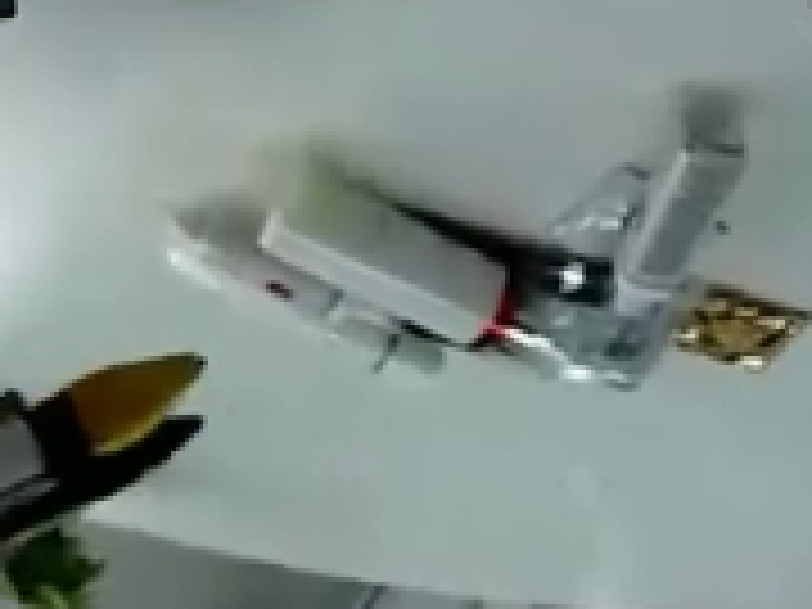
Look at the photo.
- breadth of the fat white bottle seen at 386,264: 0.045 metres
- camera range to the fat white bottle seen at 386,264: 0.346 metres
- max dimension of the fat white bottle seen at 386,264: 0.120 metres
